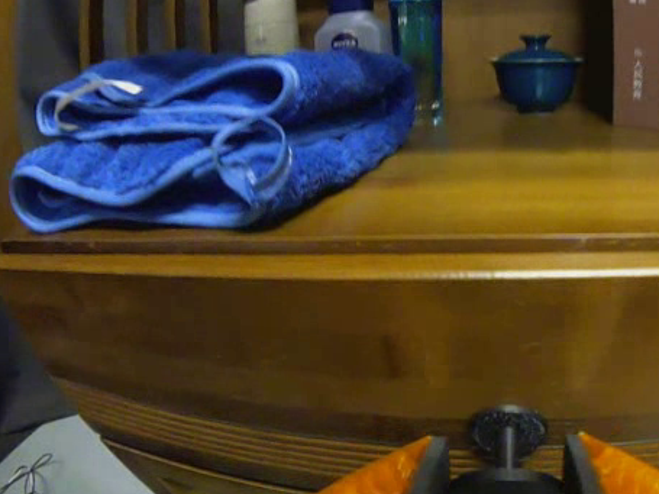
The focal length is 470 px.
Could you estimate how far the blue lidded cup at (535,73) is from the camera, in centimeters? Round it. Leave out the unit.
29
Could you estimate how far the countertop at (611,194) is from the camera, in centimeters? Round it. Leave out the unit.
14
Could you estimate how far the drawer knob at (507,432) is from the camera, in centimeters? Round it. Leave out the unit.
12
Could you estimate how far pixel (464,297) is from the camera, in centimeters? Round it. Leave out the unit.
12
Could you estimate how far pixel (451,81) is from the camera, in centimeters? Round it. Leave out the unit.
42
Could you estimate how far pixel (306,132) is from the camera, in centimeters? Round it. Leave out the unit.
19
